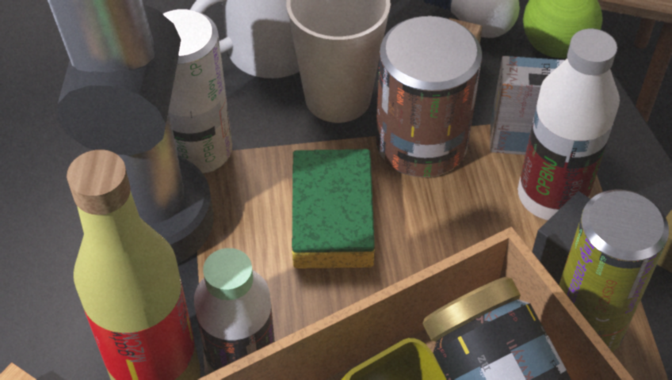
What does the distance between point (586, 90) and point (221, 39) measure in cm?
35.2

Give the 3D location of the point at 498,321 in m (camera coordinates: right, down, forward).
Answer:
(0.092, 0.074, 0.600)

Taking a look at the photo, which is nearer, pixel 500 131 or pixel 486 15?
pixel 500 131

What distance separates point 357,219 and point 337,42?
0.131m

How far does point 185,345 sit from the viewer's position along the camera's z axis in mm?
675

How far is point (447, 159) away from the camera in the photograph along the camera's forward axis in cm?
81.9

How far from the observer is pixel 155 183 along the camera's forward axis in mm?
732

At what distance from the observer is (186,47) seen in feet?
2.413

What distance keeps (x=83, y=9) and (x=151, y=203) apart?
0.618 ft

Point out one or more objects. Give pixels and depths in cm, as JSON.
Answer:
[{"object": "jar", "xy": [493, 337], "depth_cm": 59.8}, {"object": "can", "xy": [426, 95], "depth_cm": 75.4}]

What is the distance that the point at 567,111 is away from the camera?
0.718 m

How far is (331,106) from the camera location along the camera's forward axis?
0.851 m

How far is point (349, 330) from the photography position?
69.1 centimetres

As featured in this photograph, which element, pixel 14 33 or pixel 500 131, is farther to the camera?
pixel 14 33

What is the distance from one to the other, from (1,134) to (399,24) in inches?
13.28

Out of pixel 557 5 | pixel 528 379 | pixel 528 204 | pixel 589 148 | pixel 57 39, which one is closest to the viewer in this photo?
pixel 528 379

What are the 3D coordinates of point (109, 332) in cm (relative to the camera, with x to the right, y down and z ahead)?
(-13.4, 8.4, 62.6)

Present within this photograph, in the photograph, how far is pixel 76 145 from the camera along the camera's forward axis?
856 millimetres
